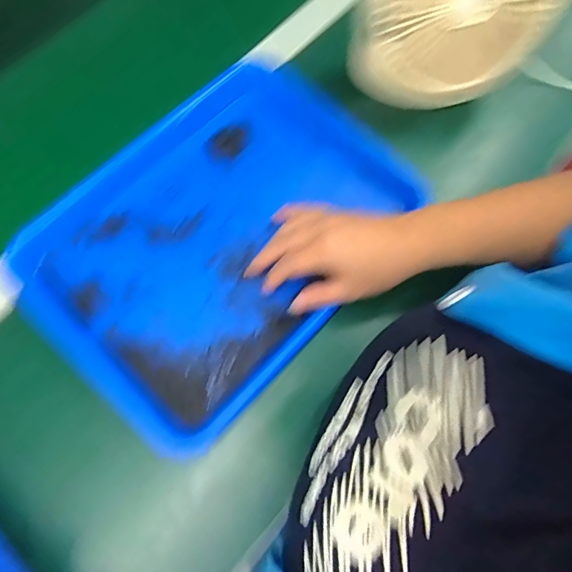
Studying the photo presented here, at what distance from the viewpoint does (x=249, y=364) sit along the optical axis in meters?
0.374

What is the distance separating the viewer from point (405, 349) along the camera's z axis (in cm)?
27.4

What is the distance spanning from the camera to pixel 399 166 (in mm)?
412

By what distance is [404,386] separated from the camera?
0.262 metres

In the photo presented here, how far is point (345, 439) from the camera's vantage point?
0.945 ft

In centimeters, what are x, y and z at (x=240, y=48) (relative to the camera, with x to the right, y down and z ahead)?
(-6.5, -33.4, 60.0)

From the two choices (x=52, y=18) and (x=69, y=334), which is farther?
(x=52, y=18)

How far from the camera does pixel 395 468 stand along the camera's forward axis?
0.262 meters

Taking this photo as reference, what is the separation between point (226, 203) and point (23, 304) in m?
0.201

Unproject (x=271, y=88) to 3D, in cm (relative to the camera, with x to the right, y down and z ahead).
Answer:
(-1.5, -20.3, 43.8)

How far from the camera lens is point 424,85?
16.44 inches

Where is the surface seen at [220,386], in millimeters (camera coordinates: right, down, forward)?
(-57, 86, 366)

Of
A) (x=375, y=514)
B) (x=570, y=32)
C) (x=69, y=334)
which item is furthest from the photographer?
(x=570, y=32)

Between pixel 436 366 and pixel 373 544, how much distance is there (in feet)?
0.342

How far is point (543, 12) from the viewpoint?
369mm

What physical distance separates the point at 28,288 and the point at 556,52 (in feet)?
2.799

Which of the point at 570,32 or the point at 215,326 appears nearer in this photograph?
the point at 215,326

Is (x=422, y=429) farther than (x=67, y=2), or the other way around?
(x=67, y=2)

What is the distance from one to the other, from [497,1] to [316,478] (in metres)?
0.412

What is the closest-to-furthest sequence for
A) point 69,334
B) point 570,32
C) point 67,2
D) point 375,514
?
point 375,514 → point 69,334 → point 570,32 → point 67,2

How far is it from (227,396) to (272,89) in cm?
30.8

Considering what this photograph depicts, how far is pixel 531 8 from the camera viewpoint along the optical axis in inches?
14.47

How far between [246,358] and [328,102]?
264 millimetres
